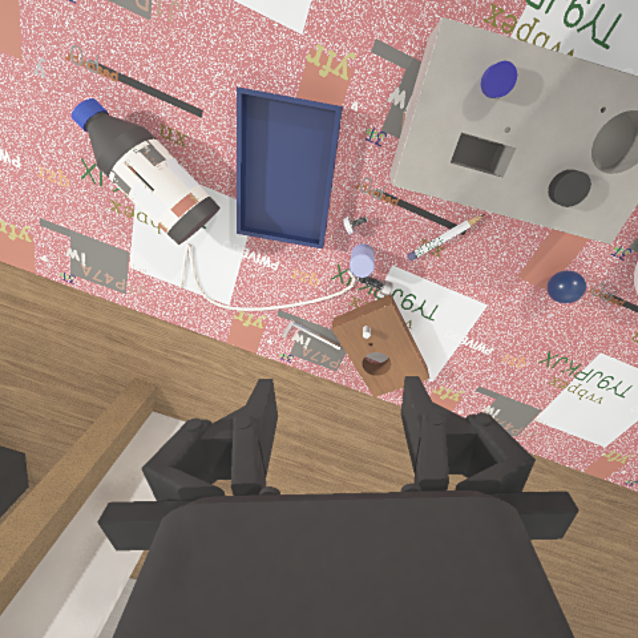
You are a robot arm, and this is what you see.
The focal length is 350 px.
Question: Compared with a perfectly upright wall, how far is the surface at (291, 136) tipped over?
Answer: approximately 90°

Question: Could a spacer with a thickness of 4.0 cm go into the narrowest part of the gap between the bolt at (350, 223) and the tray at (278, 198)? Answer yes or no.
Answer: no

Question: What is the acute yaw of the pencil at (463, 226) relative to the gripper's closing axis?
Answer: approximately 34°

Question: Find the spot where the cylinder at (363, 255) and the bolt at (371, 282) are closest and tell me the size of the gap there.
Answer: approximately 0.8 cm

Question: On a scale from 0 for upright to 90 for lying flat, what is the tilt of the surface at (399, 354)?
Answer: approximately 90°

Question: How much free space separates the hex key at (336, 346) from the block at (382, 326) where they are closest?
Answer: approximately 1.1 cm

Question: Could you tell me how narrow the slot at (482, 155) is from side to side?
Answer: approximately 2.5 cm

